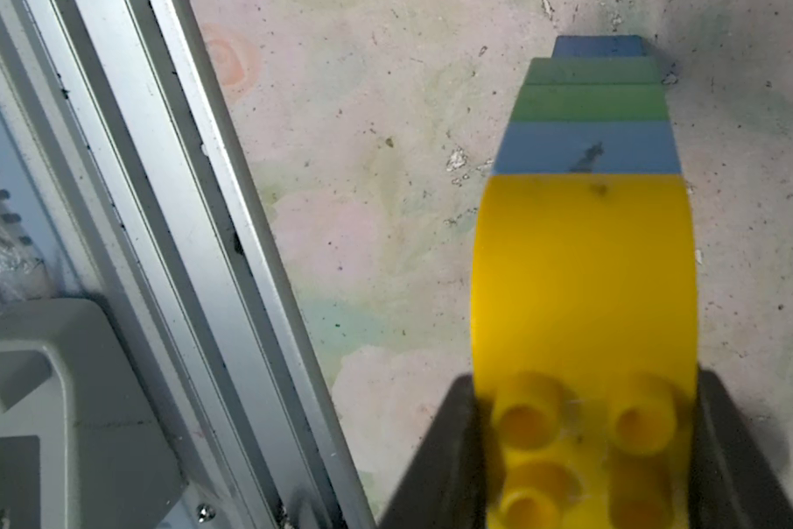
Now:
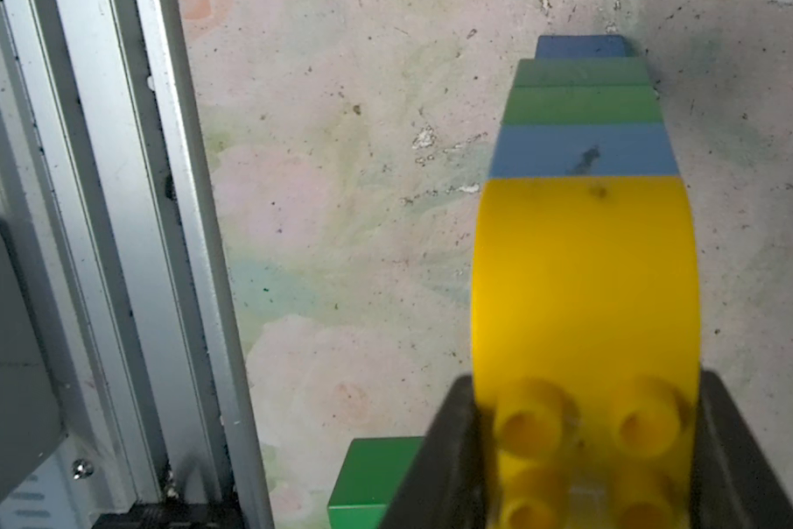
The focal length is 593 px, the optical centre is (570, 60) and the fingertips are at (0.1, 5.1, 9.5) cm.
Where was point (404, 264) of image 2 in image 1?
[460, 283]
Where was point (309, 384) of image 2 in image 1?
[392, 409]
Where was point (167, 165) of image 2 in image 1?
[231, 222]
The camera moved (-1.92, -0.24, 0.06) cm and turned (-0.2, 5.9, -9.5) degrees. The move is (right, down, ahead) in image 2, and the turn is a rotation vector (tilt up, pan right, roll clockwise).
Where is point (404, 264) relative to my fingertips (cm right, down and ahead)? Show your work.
In image 1: (460, 283)
Lens distortion: small
With the camera's turn undone = (460, 283) rotated by (0.2, -5.9, 9.5) degrees = (359, 260)
Disparity in x = 359 − 404 = -45 px
Pixels from centre = 359 − 570 = -211 px
Depth = (focal length × move right − pixels from centre × move ahead) ÷ disparity = (593 × (-1.92) − (-211) × 0.06) ÷ (-45) = (-1138.56 − (-12.66)) ÷ (-45) = -1125.9 ÷ (-45) = 25.0 cm
Right of the camera ≈ -7.0 cm
Down from the camera ≈ 8.1 cm
From the fingertips = (right, down, depth) − fingertips = (-7.0, 8.1, 25.0) − (0.1, 5.1, 9.5) = (-7.1, 3.0, 15.5) cm
Between the fingers? no
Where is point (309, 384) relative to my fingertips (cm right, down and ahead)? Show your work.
In image 1: (392, 409)
Lens distortion: small, but non-square pixels can throw off triangulation
Depth ≈ 27.5 cm
Right of the camera ≈ -12.1 cm
Down from the camera ≈ 14.0 cm
From the fingertips = (right, down, depth) − fingertips = (-12.1, 14.0, 27.5) − (0.1, 5.1, 9.5) = (-12.2, 8.9, 18.0) cm
Between the fingers? no
